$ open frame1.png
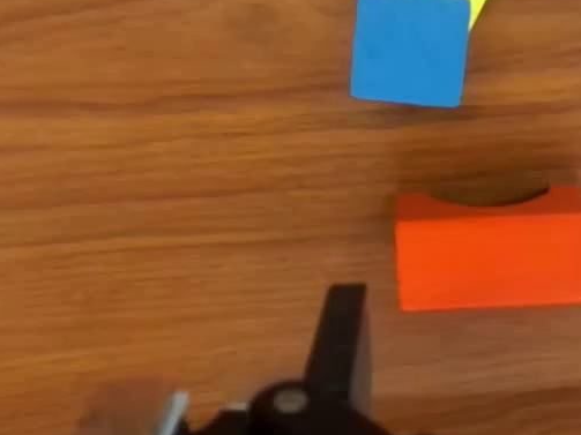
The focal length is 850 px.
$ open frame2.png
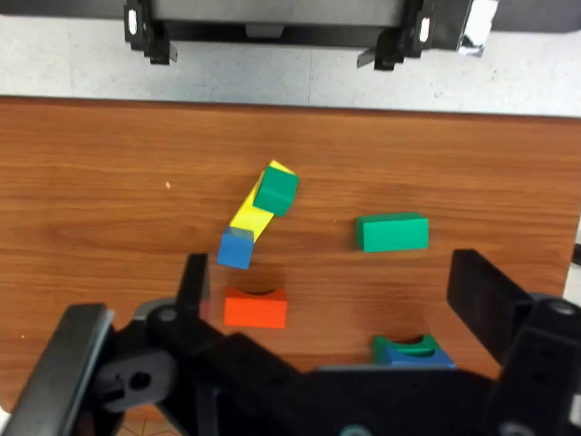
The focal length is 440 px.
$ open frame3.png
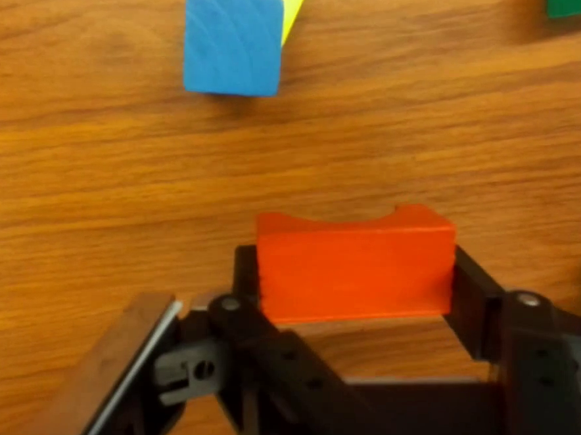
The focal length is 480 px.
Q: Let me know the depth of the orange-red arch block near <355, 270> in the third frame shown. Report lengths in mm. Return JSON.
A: {"estimate_mm": 146}
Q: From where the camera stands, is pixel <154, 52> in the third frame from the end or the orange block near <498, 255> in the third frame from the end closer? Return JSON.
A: {"estimate": "orange block near <498, 255> in the third frame from the end"}
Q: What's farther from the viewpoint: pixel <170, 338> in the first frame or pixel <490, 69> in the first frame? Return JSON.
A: {"estimate": "pixel <170, 338> in the first frame"}
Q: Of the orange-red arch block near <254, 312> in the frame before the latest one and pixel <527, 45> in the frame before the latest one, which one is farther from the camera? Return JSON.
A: {"estimate": "pixel <527, 45> in the frame before the latest one"}
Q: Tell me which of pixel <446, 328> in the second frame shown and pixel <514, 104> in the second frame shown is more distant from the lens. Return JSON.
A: {"estimate": "pixel <514, 104> in the second frame shown"}
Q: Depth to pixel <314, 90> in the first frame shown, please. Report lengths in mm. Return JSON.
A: {"estimate_mm": 266}
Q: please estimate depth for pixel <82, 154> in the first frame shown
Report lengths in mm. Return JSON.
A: {"estimate_mm": 285}
